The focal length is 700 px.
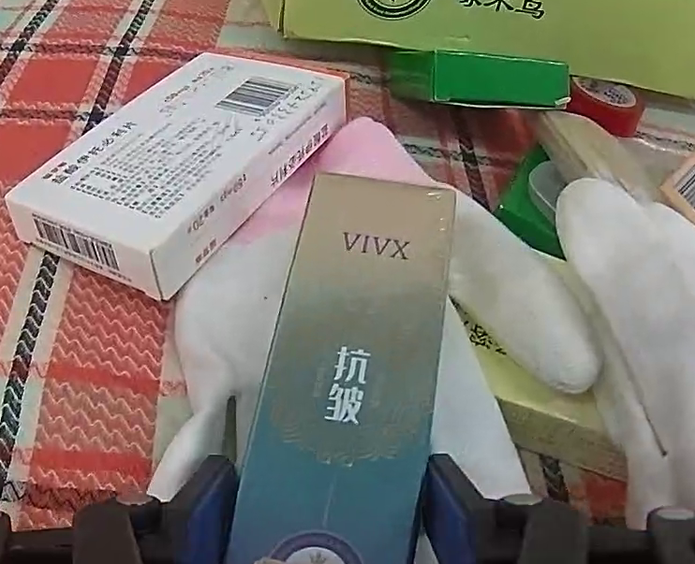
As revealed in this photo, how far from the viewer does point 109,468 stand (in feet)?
0.549

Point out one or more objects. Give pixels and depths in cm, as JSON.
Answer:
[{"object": "white medicine box", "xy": [183, 165], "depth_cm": 21.2}, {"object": "long teal-and-gold VIVX box", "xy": [361, 342], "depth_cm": 15.0}, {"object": "small green box", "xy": [478, 76], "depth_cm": 25.7}]

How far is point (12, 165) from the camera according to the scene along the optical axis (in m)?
0.235

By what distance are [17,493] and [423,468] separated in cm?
10.3

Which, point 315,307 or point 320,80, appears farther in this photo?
point 320,80

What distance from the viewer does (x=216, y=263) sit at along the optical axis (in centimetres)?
20.3

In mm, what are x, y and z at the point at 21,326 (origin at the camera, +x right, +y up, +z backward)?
(-97, -13, -191)

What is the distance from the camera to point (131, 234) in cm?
18.8

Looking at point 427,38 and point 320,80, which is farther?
point 427,38

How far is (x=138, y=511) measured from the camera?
9.7cm

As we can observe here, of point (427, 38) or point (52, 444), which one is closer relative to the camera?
point (52, 444)

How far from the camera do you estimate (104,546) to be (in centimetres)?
8.4

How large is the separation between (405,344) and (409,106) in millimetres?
183

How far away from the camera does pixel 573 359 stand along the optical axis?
179 millimetres

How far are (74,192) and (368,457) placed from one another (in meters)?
0.128

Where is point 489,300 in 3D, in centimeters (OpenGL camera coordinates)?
(4.0, -0.5, -19.4)

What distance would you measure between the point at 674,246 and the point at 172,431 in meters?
0.141

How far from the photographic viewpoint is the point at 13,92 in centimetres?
26.3
